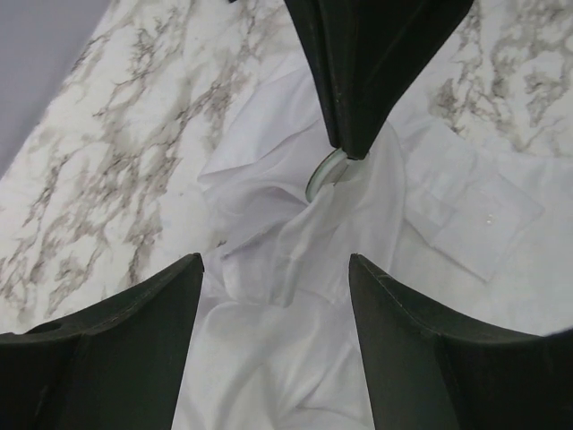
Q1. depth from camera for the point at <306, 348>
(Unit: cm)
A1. around 32.2 centimeters

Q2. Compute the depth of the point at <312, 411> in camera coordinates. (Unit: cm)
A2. around 30.9 centimeters

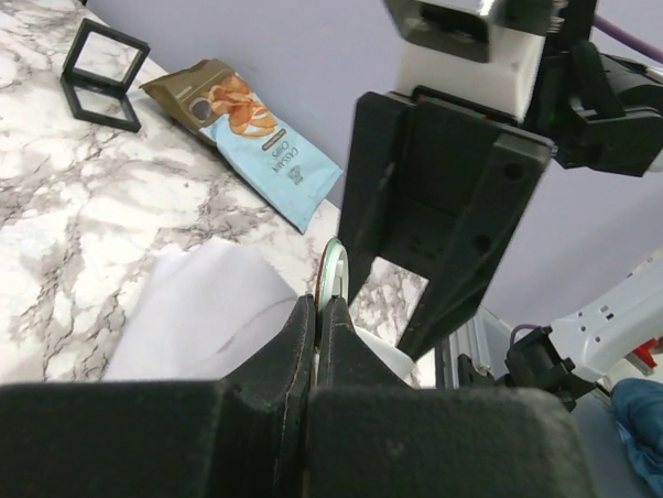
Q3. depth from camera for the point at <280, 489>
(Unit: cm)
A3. around 6.3 centimeters

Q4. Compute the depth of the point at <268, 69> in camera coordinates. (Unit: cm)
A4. around 68.5 centimeters

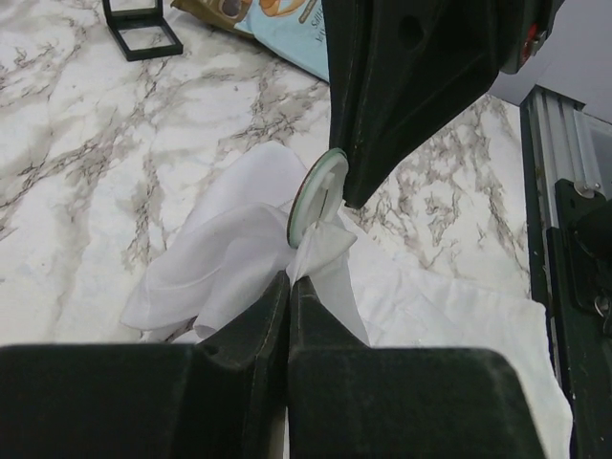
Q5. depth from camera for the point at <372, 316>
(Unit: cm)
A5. around 33.1 centimeters

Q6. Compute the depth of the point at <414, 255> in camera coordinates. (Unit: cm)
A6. around 38.6 centimeters

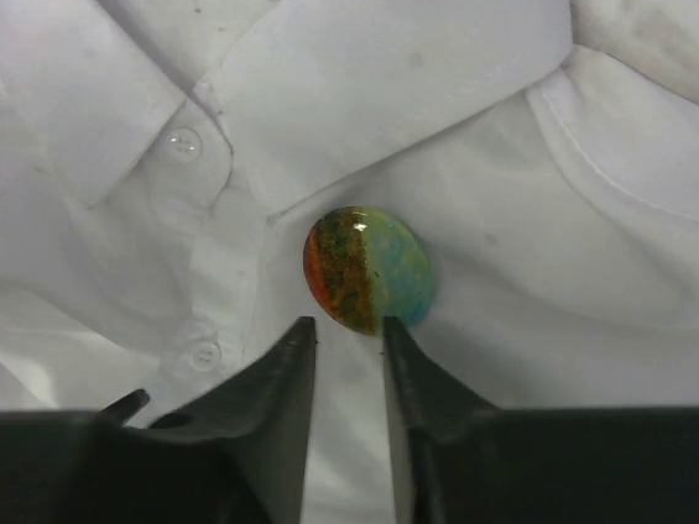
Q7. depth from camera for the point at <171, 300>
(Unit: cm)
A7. around 19.6 centimeters

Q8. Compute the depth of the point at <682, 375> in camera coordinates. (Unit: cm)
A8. around 12.0 centimeters

